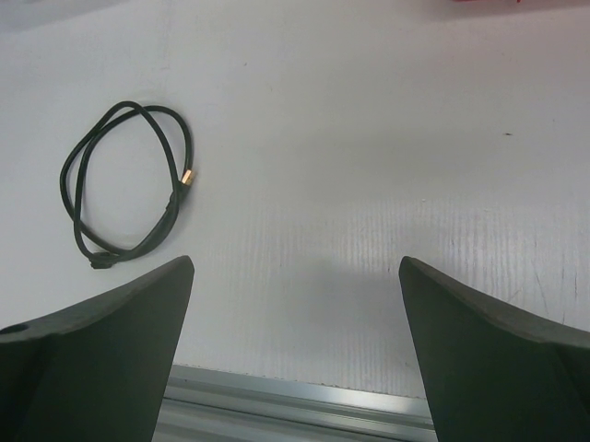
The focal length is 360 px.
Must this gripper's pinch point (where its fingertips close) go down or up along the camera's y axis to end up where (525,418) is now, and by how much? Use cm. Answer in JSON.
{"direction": "down", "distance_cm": 2.0}

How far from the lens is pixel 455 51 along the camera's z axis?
25.8 centimetres

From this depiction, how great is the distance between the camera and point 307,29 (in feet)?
0.971

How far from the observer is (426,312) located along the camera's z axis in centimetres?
11.9

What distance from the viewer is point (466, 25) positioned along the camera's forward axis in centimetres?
25.8

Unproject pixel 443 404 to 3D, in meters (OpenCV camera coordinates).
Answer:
(0.044, 0.053, 0.106)

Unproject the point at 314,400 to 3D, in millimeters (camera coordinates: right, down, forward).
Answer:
(14, 131, 268)

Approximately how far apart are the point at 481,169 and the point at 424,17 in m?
0.124

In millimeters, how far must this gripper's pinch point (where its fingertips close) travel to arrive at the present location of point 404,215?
138

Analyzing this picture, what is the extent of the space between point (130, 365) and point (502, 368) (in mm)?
91

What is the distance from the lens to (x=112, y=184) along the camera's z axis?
13.55 inches

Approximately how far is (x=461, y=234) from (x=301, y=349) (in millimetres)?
143

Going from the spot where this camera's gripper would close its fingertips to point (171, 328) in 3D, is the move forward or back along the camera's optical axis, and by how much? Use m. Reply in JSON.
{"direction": "back", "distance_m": 0.022}

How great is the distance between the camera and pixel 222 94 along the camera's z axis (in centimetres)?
31.5

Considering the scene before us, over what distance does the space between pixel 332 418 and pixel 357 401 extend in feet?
0.078

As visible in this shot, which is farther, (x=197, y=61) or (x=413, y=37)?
(x=197, y=61)

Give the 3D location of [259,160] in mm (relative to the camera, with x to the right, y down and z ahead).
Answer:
(-30, -54, 299)

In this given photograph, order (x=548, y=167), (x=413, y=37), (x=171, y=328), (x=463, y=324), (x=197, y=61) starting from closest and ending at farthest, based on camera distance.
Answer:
(x=463, y=324)
(x=171, y=328)
(x=548, y=167)
(x=413, y=37)
(x=197, y=61)

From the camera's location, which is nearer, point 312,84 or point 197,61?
point 312,84

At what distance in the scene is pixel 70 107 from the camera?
37.0 centimetres

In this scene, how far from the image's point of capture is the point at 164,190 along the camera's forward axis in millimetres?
325

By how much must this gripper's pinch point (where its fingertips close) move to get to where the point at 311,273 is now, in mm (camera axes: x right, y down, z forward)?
(13, 20, 127)

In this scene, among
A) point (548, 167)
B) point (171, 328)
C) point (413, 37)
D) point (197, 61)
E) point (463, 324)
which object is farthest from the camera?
point (197, 61)

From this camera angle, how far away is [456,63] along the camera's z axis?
25.7 centimetres

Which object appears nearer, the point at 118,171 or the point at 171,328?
the point at 171,328

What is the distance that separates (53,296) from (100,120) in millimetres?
180

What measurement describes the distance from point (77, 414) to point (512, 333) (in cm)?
9.2
